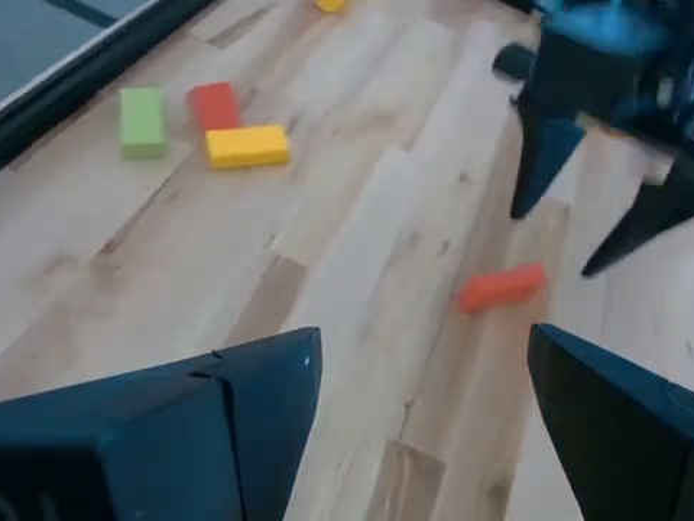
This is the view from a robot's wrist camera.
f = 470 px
**Question:** With the camera turning leftward, would whatever is at the centre of the current view leave the shot later or earlier than the green block at (142, 129)?
**Answer:** Earlier

**Question:** Does the green block at (142, 129) appear somewhere other than left of the photo's centre?
**Answer:** No

